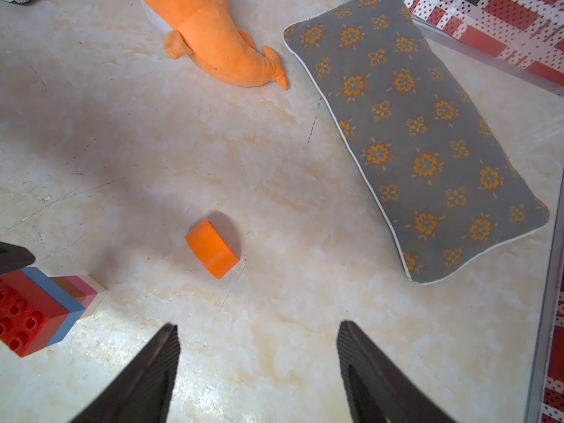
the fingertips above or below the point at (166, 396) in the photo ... above
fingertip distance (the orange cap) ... 7 in
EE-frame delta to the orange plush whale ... left: 3 in / up: 5 in / forward: 11 in
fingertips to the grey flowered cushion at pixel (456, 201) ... 11 in
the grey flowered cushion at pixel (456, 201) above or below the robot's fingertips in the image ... above
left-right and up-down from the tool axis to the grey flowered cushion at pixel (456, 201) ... right: 9 in / down: 1 in
